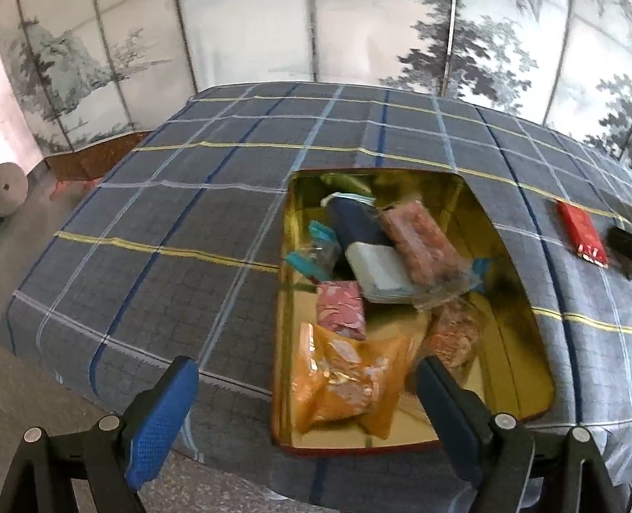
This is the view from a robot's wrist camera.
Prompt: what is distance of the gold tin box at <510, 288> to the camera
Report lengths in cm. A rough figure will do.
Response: Its depth is about 20cm.

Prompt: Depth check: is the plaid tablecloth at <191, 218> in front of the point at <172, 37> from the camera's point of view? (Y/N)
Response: Y.

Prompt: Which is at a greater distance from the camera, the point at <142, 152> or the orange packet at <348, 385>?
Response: That's the point at <142, 152>.

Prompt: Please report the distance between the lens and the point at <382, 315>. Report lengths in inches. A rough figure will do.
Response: I'd estimate 9in.

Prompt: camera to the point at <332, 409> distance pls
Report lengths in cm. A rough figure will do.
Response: 16cm from the camera.

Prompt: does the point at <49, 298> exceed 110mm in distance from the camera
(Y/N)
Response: Y.

